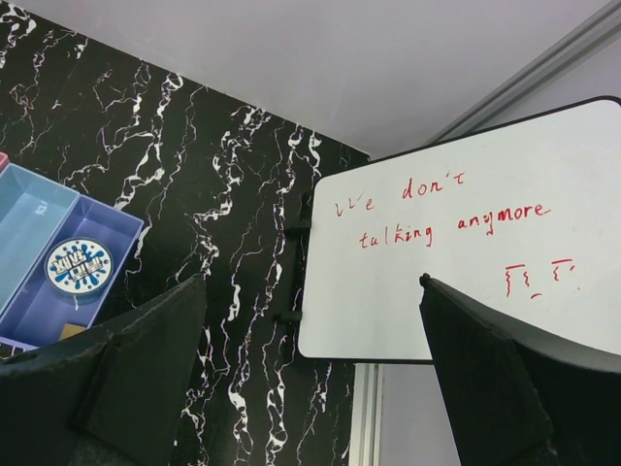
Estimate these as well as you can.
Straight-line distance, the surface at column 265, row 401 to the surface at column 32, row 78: 21.4in.
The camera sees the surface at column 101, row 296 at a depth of 16.6in.
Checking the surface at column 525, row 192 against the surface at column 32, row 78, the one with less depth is the surface at column 525, row 192.
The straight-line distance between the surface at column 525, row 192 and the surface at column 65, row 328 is 21.8in.
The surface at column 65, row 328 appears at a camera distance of 17.0in.
